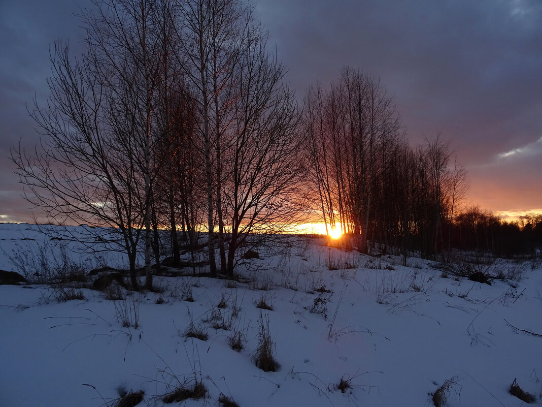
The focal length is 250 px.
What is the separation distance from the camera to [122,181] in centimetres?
541

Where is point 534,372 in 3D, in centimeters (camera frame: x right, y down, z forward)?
(345, 221, 333)

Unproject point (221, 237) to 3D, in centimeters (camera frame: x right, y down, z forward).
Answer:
(-145, 97, 738)

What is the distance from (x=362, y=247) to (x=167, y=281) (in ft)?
44.1

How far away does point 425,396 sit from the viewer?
283cm

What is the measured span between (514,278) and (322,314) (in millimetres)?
9417

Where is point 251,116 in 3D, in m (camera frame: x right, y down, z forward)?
(-0.51, -2.34, 6.85)

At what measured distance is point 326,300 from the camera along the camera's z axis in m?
5.55

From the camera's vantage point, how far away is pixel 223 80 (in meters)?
7.36

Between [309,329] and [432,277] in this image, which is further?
[432,277]

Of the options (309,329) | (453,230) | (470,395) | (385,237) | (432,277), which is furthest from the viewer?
(453,230)

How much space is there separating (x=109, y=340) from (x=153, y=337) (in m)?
0.45

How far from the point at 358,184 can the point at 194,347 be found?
15754 millimetres

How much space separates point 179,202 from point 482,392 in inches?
271

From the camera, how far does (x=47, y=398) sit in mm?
2016

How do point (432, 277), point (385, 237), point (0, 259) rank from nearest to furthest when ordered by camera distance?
point (432, 277) → point (0, 259) → point (385, 237)

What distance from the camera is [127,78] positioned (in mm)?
5688

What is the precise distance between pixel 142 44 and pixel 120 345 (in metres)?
6.16

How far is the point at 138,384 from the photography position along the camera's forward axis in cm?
227

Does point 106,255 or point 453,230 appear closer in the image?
point 106,255

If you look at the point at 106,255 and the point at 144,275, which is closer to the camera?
the point at 144,275

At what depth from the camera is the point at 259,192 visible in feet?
22.9

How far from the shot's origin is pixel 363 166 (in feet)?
53.6
